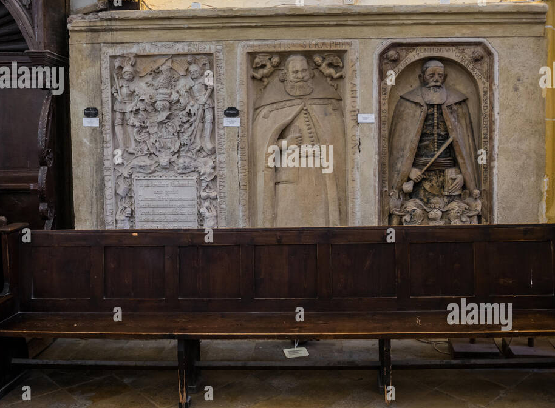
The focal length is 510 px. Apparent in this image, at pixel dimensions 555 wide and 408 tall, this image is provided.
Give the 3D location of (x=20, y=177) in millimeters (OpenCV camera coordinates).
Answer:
(-2540, -269, 5158)

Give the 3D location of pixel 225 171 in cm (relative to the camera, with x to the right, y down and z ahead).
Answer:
(-46, -29, 458)

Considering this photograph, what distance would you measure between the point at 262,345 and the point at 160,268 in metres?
1.13

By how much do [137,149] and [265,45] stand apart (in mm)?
1498

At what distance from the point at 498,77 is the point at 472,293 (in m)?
2.11

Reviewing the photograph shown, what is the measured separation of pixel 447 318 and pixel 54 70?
400cm

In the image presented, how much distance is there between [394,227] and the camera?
3.24 meters

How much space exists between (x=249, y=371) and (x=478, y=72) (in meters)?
3.16

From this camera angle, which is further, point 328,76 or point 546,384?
point 328,76

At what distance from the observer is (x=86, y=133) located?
465 cm

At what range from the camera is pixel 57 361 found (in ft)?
10.6

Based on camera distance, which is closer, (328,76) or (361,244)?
(361,244)

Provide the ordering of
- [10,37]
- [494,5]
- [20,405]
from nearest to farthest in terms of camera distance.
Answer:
[20,405] < [494,5] < [10,37]

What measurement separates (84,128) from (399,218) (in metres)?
2.98

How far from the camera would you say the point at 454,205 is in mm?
4544

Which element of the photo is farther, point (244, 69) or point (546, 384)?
point (244, 69)

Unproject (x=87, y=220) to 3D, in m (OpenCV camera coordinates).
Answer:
(-1.72, 0.15, 4.71)

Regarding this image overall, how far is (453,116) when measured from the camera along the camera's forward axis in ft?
15.0

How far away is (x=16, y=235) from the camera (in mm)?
3392

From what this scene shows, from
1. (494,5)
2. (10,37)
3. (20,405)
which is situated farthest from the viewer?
(10,37)

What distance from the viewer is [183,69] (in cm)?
459

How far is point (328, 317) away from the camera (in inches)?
126

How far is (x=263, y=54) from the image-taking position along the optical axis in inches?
180
